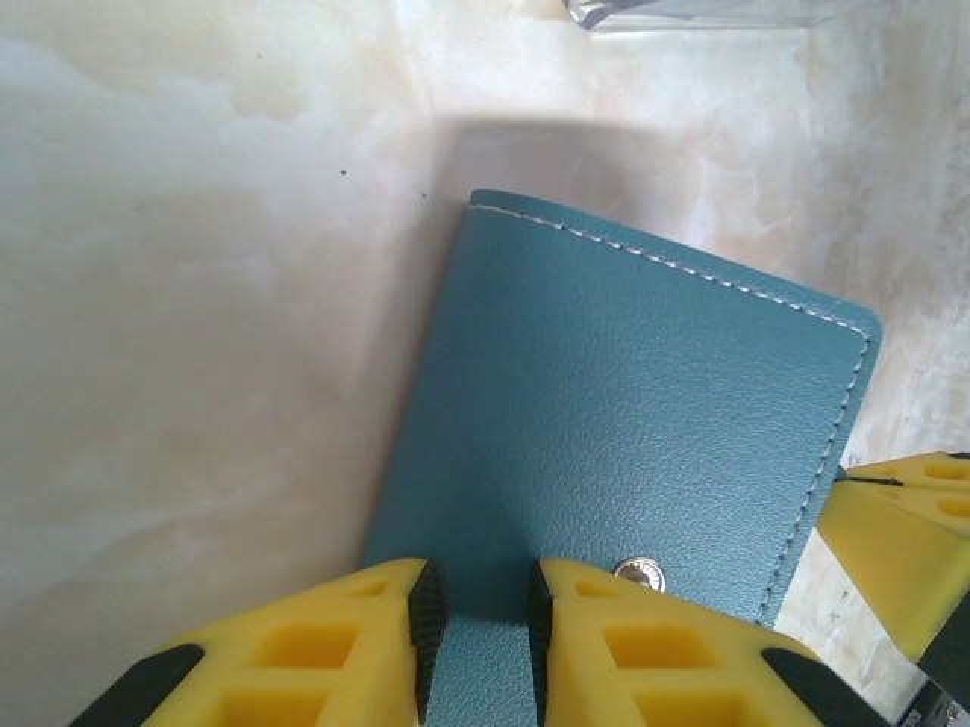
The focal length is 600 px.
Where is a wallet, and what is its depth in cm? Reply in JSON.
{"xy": [631, 394], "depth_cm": 9.1}
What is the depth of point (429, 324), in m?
0.10
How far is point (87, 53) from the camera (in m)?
0.07
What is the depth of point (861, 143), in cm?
19.4
